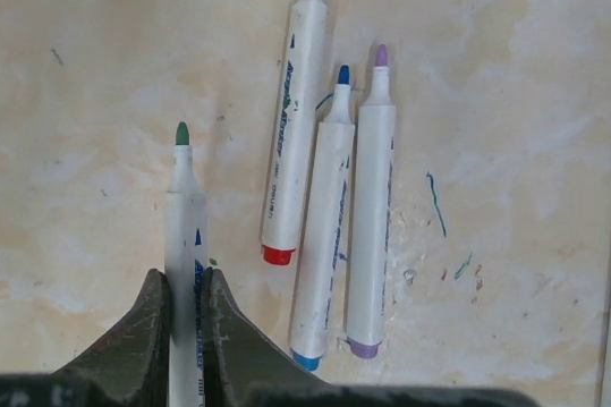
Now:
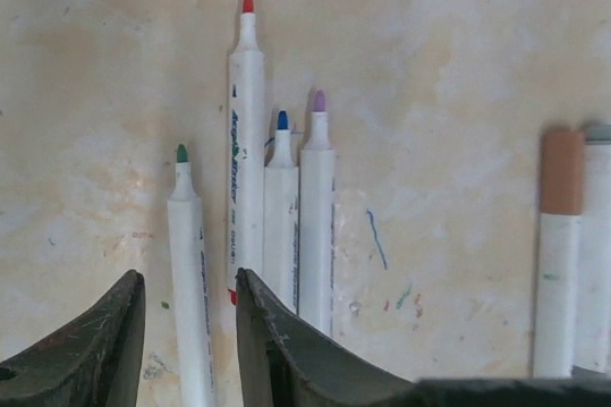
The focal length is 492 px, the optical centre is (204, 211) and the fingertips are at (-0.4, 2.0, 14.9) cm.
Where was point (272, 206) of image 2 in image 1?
[323, 162]
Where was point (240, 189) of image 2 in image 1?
[287, 142]
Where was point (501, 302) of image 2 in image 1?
[572, 279]
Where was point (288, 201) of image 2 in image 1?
[340, 157]
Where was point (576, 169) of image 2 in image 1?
out of view
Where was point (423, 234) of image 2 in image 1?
[487, 200]
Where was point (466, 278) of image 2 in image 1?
[533, 250]
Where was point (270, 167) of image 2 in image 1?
[325, 122]
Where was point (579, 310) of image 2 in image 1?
out of view
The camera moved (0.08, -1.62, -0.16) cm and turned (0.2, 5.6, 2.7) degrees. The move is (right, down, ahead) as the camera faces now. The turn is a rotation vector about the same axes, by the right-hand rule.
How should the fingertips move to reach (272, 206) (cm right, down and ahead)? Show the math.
In image 1: (323, 162)
Lens distortion: small
With the camera's turn undone = (323, 162) rotated by (-0.2, -5.6, -2.7) degrees = (271, 160)
Parallax in y = 160 - 206 = -46 px
Pixels from centre = 160 - 211 = -51 px
Depth = (focal length * move down - pixels from centre * move ahead) / parallax = (492 * (-1.62) - (-51) * (-0.16)) / (-46) = (-797.04 - 8.16) / (-46) = -805.2 / (-46) = 17.5 cm
Right of the camera = (x - centre x) * depth / focal length = (272 - 204) * 17.5 / 492 = 2.4 cm
Down from the camera = (y - centre y) * depth / focal length = (206 - 211) * 17.5 / 492 = -0.2 cm
Offset = (right, down, depth) - fingertips = (2.4, -0.2, 17.5) - (-0.4, 2.0, 14.9) = (2.8, -2.2, 2.6) cm
Would the fingertips close on that exact spot? no
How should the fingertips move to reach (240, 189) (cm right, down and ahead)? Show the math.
In image 1: (287, 142)
Lens distortion: small
With the camera's turn undone = (287, 142) rotated by (-0.2, -5.6, -2.7) degrees = (235, 142)
Parallax in y = 142 - 189 = -47 px
Pixels from centre = 142 - 211 = -69 px
Depth = (focal length * move down - pixels from centre * move ahead) / parallax = (492 * (-1.62) - (-69) * (-0.16)) / (-47) = (-797.04 - 11.04) / (-47) = -808.08 / (-47) = 17.2 cm
Right of the camera = (x - centre x) * depth / focal length = (240 - 204) * 17.2 / 492 = 1.3 cm
Down from the camera = (y - centre y) * depth / focal length = (189 - 211) * 17.2 / 492 = -0.8 cm
Offset = (right, down, depth) - fingertips = (1.3, -0.8, 17.2) - (-0.4, 2.0, 14.9) = (1.7, -2.8, 2.3) cm
Would the fingertips close on that exact spot? no
